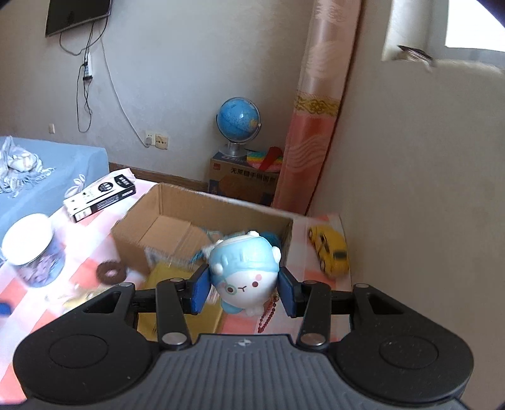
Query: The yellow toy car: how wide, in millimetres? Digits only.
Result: 53
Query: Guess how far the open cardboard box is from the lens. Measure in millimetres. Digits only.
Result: 384
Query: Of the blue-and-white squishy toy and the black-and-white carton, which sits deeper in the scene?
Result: black-and-white carton
